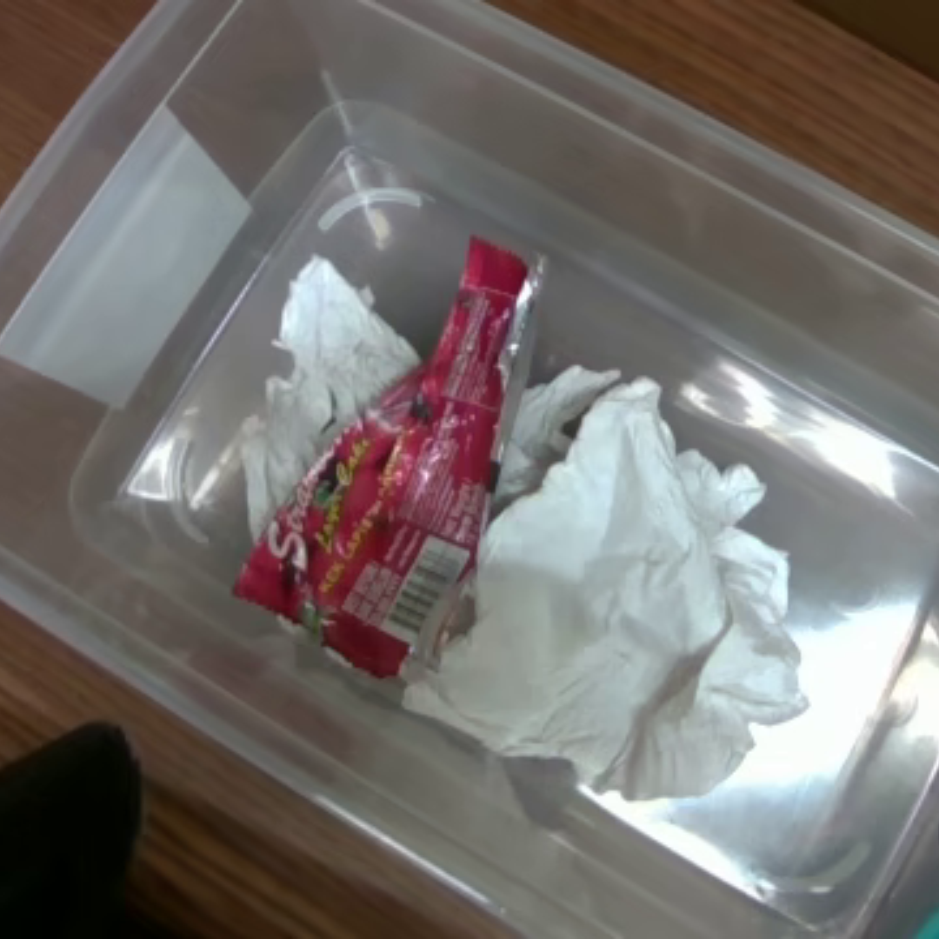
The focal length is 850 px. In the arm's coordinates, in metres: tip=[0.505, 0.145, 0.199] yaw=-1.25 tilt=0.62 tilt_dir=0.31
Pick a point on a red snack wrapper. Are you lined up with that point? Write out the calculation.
Red snack wrapper: pixel (361, 564)
Where the gripper would land if it went straight down: (533, 672)
Offset right in the picture ≈ -0.054 m
Offset up in the picture ≈ 0.033 m
Picture right, in the arm's axes = (cos(yaw), sin(yaw)) = (cos(-1.25), sin(-1.25)) = (0.315, -0.949)
Picture up, in the arm's axes = (-sin(yaw), cos(yaw)) = (0.949, 0.315)
Move = offset right × picture right + offset up × picture up = -0.054 × (0.315, -0.949) + 0.033 × (0.949, 0.315) = (0.014, 0.062) m
Goal = tip + move = (0.505, 0.145) + (0.014, 0.062) = (0.519, 0.207) m
Distance to move = √(0.014² + 0.062²) = 0.064 m
Lined up (within 0.02 m)? 0.064 ≥ 0.02, so no
